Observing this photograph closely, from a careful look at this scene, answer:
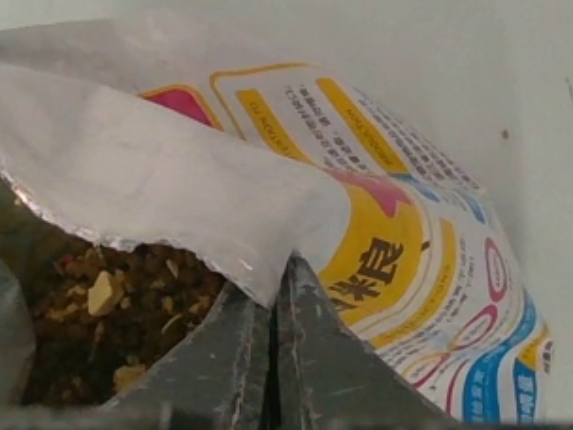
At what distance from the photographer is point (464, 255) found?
0.699 feet

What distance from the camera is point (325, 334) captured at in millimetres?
106

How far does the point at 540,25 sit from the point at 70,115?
392 millimetres

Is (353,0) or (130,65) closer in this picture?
(130,65)

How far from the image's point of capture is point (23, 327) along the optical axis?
0.30 m

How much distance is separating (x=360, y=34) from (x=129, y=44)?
31.2cm

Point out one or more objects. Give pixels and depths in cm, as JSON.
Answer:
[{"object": "open bag", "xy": [97, 165], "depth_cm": 15.5}]

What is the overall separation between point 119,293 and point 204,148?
17.0 centimetres

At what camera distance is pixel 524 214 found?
44.4 cm

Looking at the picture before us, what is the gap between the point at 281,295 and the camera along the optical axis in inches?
4.86

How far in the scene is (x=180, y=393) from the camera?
8.7cm

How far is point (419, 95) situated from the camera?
485mm

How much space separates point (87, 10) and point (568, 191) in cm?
33.9

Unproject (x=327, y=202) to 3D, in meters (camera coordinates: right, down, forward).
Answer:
(0.008, -0.003, 0.160)

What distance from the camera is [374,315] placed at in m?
0.18

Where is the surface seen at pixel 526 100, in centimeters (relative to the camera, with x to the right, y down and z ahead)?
(14.0, -6.7, 47.2)
